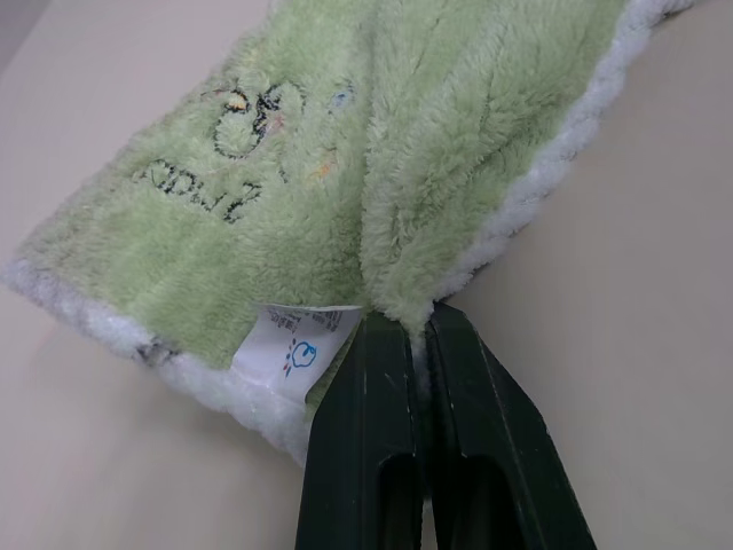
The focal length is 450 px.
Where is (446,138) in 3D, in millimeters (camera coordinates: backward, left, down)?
(-86, -15, -26)

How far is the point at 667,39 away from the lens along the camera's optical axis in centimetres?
9.3

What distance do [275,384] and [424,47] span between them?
79 mm

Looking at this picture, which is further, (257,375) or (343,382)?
(257,375)

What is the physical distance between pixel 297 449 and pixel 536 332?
0.054 meters

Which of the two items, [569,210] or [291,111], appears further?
[291,111]

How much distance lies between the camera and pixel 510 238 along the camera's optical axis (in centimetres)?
9.1

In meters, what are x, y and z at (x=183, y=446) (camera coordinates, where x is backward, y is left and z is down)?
(-0.125, 0.051, 0.047)

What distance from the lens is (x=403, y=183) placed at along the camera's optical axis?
0.087 metres

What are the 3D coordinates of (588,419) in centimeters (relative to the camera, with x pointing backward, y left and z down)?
(-8.0, -3.9, 2.6)

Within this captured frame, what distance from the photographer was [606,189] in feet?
0.292

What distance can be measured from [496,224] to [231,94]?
0.288 ft

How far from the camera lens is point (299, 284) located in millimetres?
107

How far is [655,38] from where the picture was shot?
9.4 centimetres

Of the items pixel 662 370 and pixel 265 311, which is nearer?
pixel 662 370

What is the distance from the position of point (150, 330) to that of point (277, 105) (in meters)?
0.069

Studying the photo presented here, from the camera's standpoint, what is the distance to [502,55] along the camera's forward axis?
0.087m

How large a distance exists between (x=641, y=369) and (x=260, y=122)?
0.359ft

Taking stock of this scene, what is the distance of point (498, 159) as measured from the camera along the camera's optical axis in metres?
0.091

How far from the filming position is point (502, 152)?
91 millimetres

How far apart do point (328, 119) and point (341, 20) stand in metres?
0.033
